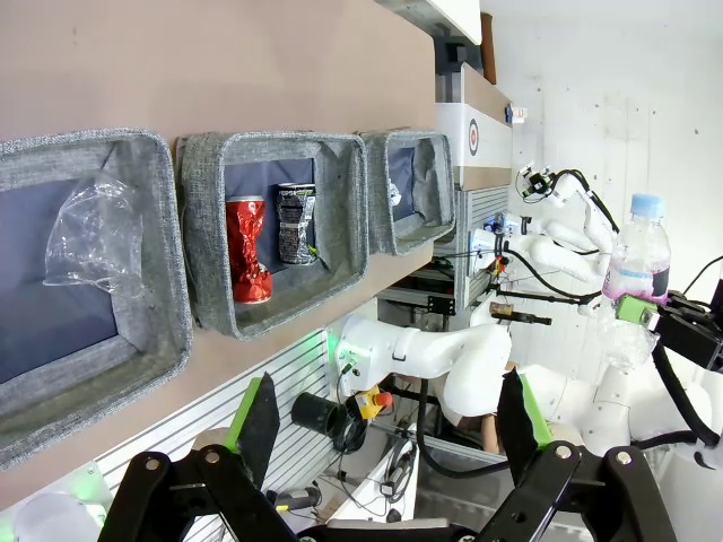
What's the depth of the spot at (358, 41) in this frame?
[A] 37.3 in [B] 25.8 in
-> B
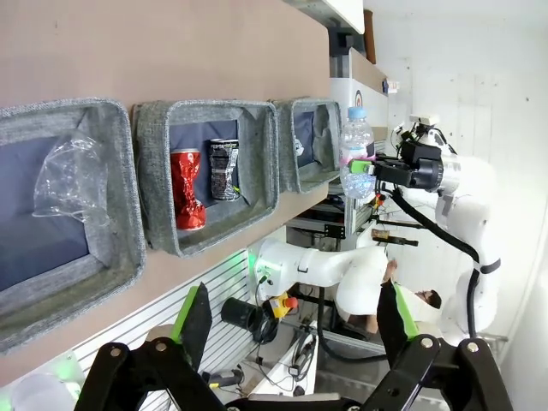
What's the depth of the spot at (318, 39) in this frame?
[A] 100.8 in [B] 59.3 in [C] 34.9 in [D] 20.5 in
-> C
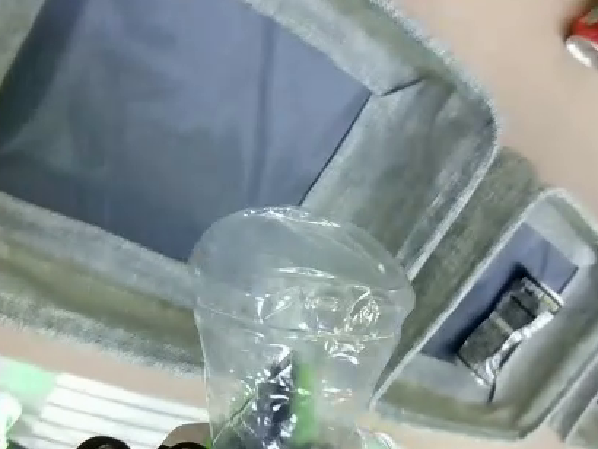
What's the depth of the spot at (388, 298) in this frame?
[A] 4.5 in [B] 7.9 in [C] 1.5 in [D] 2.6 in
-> A
